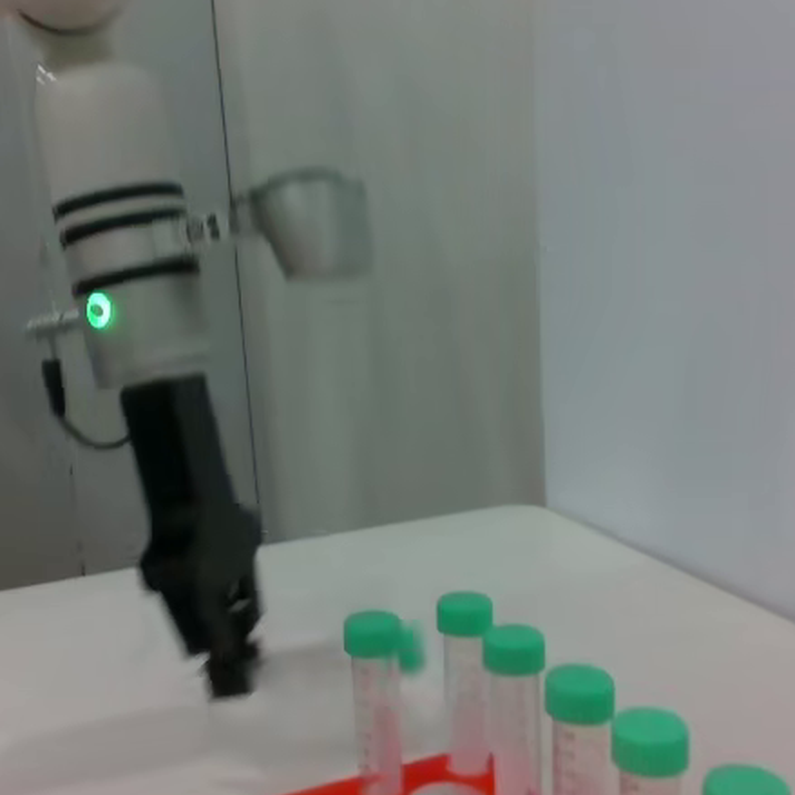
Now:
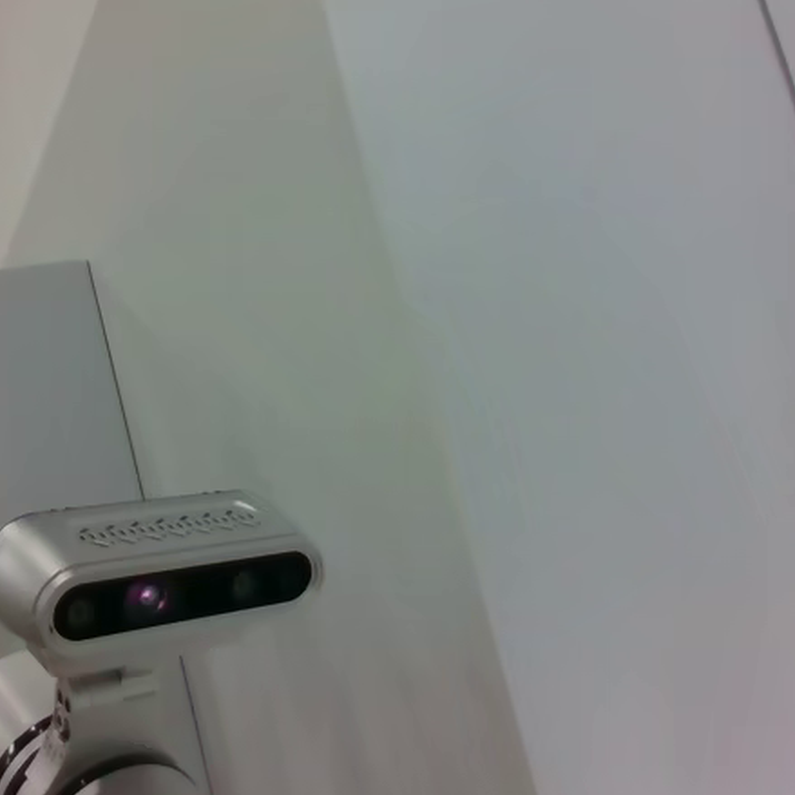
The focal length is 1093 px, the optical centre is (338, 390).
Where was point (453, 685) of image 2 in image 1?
[485, 297]
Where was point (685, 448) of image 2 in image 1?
[766, 108]
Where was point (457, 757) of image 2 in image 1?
[473, 360]
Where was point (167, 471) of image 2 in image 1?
[246, 43]
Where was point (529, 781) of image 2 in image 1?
[533, 389]
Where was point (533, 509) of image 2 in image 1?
[604, 144]
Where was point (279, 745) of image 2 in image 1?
[313, 323]
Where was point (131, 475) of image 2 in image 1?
[208, 40]
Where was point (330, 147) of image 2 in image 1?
out of view
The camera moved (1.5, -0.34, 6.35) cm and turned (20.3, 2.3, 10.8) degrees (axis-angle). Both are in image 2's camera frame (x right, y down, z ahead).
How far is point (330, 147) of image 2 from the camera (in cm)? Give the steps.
Same point in image 1: out of view, so can't triangulate
Depth ≈ 125.6 cm
